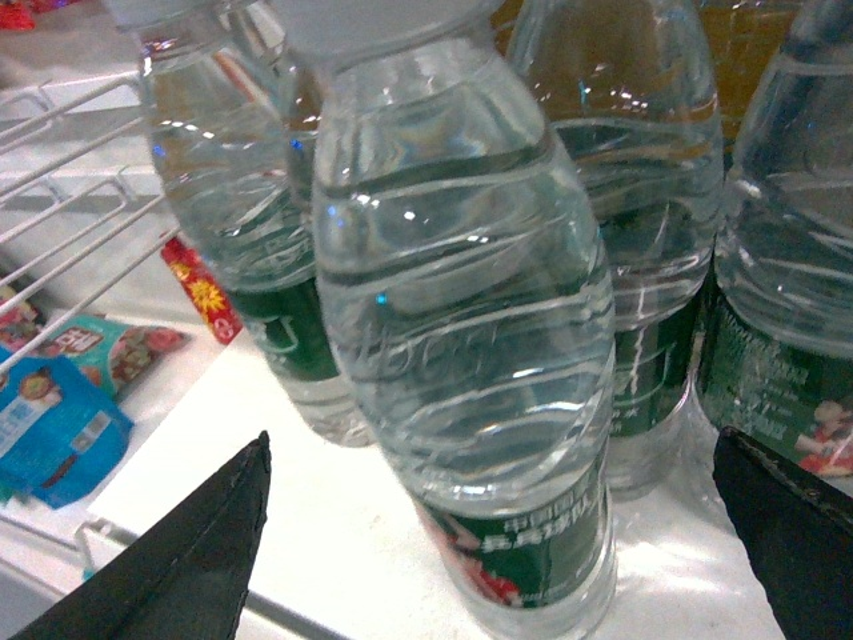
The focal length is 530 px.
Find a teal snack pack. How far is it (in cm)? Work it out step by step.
Location: (63, 432)
Opposite edges: (65, 359), (65, 504)
Span in the image = 504 - 359 = 145 px
True span ≈ 16.5 cm
Depth = focal length · true span / span in the image = 530 · 16.5 / 145 = 60.3 cm
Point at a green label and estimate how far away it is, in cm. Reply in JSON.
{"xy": [783, 394], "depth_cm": 14.7}
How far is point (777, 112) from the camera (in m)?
0.119
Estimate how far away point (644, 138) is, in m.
0.120
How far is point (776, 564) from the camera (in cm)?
8.5
